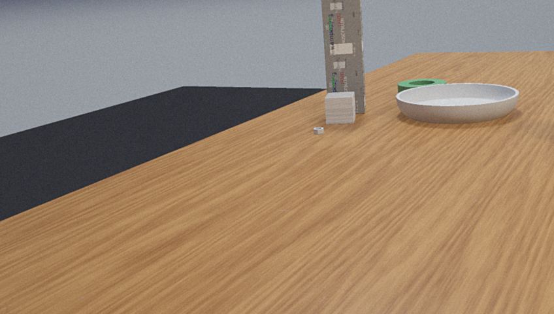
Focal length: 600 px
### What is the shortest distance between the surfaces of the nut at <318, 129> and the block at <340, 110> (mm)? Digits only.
31

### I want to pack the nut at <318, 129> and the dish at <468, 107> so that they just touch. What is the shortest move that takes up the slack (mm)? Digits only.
92

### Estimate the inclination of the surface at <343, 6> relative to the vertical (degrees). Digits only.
0

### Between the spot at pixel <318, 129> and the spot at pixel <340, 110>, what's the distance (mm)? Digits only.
47

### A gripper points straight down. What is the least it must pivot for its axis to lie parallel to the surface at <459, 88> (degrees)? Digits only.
9

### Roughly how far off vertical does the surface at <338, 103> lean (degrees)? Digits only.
0

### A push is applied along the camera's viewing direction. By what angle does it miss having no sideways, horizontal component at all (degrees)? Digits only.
74

